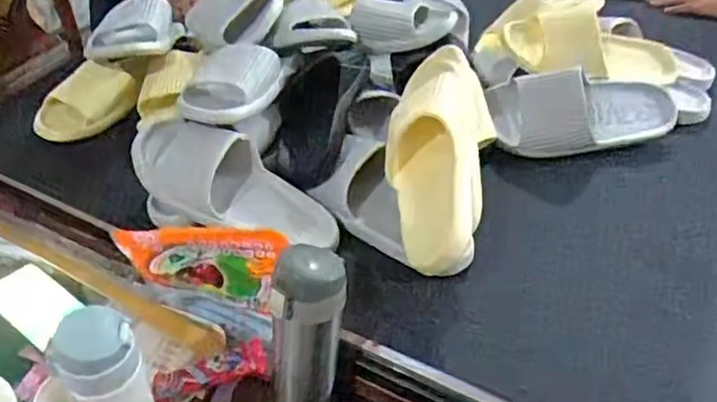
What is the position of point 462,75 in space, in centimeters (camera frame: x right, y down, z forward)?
(12.1, -14.7, 77.4)

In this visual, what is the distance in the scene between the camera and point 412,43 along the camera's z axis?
2.909 feet

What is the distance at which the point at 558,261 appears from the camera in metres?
1.227

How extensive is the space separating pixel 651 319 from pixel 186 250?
0.999m

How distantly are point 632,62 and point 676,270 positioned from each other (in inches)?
20.65

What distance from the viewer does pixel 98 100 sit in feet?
2.876

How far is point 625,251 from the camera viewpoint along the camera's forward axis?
1.254 metres

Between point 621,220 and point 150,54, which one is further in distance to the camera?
point 621,220

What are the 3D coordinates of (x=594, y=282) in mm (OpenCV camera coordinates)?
(445, 156, 1255)

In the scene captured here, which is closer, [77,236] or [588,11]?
[77,236]

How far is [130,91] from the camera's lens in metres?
0.901

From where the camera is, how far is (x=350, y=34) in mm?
880

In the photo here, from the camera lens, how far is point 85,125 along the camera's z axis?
87.3cm

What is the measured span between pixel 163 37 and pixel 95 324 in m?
0.534

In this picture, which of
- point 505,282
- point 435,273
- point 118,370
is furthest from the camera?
point 505,282

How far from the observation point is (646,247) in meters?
1.270

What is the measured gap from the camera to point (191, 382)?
638 mm

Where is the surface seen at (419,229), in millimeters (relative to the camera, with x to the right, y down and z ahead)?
(64, 30, 693)

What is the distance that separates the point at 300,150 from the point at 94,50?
32.5 centimetres

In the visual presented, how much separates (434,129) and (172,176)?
299 mm

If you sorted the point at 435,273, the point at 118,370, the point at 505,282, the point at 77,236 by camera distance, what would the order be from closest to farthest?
the point at 118,370 < the point at 435,273 < the point at 77,236 < the point at 505,282

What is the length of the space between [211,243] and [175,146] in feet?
0.587

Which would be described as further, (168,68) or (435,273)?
(168,68)
